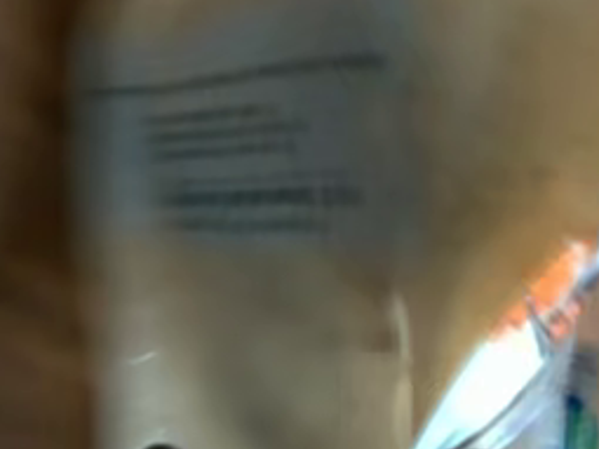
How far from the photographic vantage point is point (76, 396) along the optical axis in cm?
15.5

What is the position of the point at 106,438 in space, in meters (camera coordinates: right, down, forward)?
(-0.040, 0.045, 0.162)

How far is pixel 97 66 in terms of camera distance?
142mm

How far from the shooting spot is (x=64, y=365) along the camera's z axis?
5.93 inches

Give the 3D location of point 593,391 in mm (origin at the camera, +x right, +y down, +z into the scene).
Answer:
(129, 73, 330)

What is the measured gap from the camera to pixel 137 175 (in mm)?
144

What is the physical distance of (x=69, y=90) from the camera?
140 millimetres

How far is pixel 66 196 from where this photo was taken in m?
0.144

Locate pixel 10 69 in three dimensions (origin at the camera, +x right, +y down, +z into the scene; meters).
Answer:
(-0.049, -0.026, 0.130)

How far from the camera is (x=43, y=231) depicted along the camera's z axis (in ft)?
0.464

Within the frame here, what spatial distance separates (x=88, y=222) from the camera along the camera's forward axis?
5.88 inches

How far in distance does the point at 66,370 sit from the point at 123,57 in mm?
62

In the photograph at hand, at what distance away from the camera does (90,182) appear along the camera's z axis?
14.7 cm
